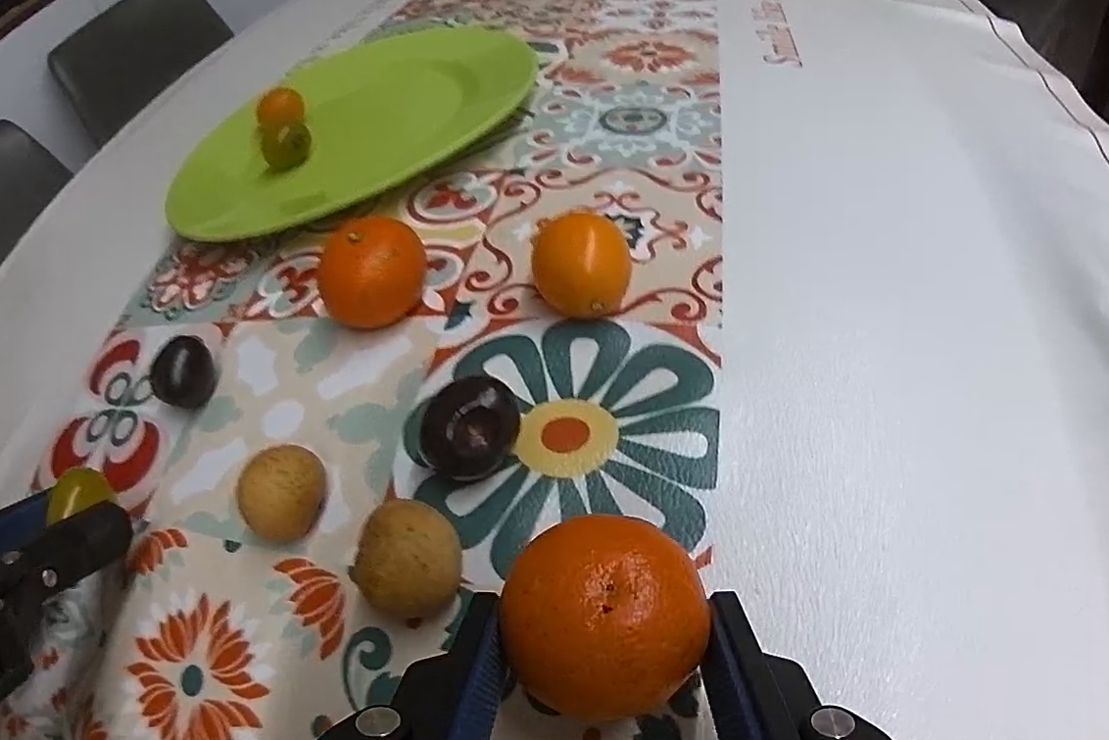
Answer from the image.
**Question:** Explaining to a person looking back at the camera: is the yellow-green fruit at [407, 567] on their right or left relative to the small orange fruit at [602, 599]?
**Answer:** Right.

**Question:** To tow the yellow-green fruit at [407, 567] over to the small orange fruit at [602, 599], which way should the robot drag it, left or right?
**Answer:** Right.

